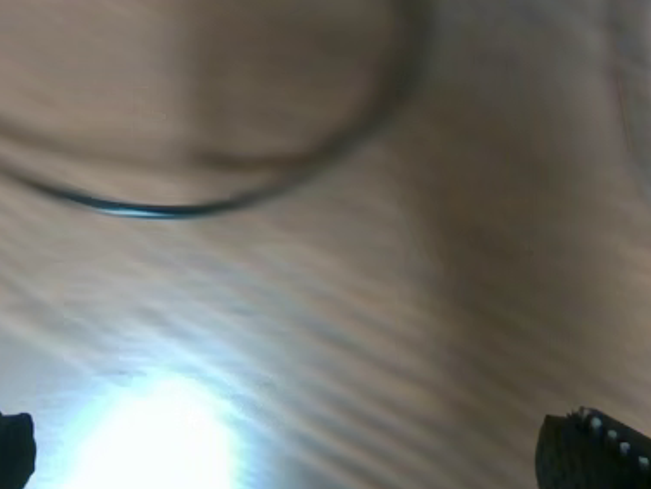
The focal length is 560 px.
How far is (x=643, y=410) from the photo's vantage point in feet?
0.756

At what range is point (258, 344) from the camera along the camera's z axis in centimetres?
21.1

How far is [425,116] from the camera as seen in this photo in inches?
8.39

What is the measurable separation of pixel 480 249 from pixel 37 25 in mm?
184

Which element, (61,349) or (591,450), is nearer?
(591,450)

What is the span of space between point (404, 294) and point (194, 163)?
0.093m

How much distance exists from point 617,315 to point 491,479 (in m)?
0.081

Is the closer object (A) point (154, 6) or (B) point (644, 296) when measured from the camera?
(A) point (154, 6)

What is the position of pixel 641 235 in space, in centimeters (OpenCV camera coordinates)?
(12.3, -0.3, 22.6)

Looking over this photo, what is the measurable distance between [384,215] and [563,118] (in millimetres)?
78

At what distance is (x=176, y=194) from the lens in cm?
20.4

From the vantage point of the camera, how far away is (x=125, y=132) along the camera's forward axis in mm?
201

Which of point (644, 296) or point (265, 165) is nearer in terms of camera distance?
point (265, 165)

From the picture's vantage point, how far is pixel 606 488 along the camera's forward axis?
8.6 centimetres

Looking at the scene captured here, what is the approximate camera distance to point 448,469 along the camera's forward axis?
223mm

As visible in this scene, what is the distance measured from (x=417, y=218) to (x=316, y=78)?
0.064 metres

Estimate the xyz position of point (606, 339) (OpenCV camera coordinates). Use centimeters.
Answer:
(11.0, 3.7, 22.7)

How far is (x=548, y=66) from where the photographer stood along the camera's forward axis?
21.7cm

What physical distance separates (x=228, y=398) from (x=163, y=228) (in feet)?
0.225

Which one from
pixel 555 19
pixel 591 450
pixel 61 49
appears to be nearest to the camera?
pixel 591 450

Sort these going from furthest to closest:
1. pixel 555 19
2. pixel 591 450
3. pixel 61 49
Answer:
pixel 555 19 > pixel 61 49 > pixel 591 450

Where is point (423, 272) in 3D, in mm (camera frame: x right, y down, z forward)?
(37, 10, 217)

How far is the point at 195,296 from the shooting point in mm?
207
